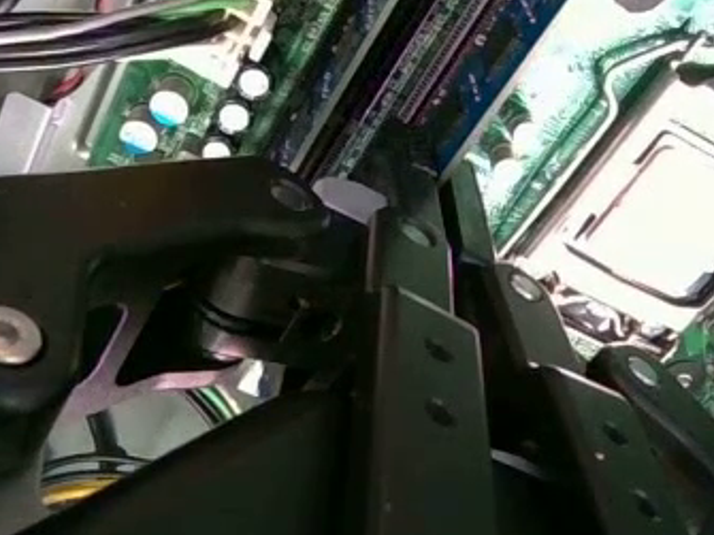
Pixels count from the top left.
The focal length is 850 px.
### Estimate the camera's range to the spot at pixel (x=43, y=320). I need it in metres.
0.076 m

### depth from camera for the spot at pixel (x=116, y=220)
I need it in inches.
3.7 in

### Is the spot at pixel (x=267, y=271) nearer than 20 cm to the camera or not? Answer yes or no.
Yes

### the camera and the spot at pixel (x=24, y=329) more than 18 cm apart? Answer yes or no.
No

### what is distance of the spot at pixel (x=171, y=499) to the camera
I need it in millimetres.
70 mm

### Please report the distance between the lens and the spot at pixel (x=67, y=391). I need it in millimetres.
73 mm

